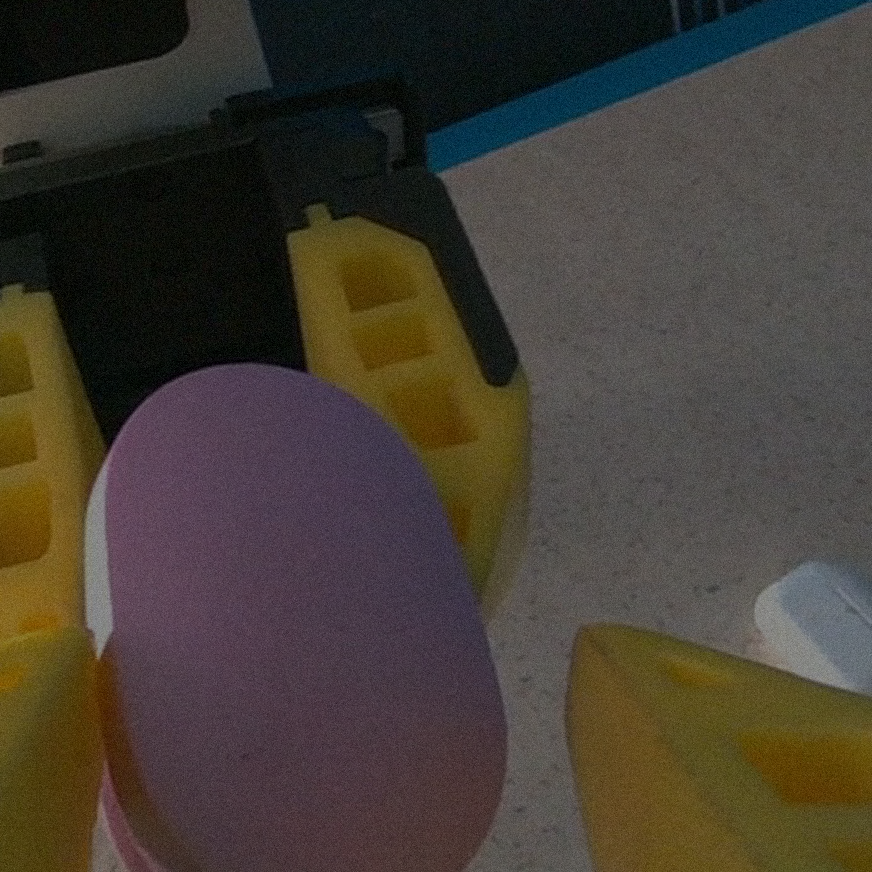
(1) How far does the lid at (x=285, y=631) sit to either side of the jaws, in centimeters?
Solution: 0.5cm left
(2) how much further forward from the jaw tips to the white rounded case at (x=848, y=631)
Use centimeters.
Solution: 21.0cm
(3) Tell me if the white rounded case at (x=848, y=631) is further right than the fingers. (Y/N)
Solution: Y
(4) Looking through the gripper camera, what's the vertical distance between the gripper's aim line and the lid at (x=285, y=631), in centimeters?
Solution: 0.5cm up
